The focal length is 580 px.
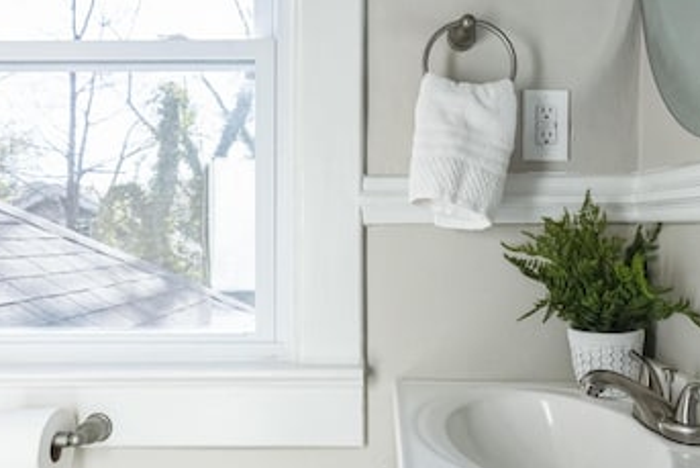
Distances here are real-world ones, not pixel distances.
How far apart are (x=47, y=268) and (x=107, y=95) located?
344mm

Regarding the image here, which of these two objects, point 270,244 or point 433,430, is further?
point 270,244

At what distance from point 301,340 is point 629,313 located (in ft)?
1.75

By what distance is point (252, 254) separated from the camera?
1.10 metres

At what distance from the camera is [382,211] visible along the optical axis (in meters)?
1.01

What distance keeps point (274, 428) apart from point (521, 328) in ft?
1.51

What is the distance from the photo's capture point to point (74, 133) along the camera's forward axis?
1101 mm

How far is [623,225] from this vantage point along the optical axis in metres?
1.00

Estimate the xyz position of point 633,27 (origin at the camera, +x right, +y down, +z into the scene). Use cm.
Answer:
(49, -36, 99)

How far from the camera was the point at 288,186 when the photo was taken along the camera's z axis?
105 cm

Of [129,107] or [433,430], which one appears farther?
[129,107]

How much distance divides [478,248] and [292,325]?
1.16 feet

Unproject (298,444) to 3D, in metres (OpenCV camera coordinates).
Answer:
(-0.09, 0.36, 1.02)

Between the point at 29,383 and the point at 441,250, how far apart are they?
75 centimetres

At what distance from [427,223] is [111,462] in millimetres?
691

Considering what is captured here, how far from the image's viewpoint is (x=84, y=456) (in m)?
1.04

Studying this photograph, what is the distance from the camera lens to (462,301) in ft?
3.32

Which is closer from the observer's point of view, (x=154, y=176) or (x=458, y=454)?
(x=458, y=454)

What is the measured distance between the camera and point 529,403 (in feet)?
2.85

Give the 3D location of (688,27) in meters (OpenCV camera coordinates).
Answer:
(0.49, -0.30, 0.82)

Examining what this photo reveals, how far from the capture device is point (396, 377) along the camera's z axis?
1.02 m
